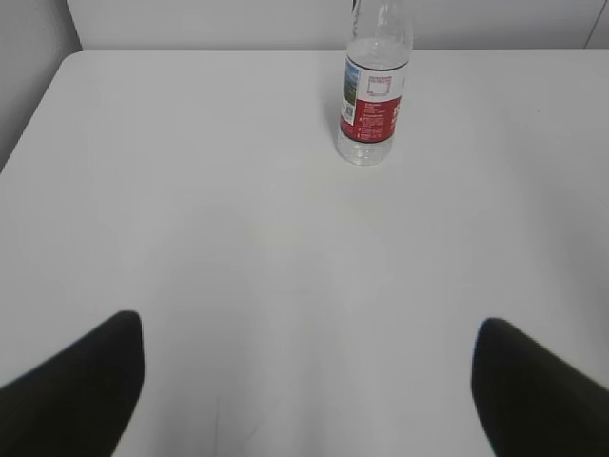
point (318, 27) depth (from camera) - 694 mm
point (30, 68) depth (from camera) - 602 mm
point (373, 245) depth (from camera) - 423 mm
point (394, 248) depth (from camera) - 420 mm
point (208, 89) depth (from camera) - 604 mm
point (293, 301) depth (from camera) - 381 mm
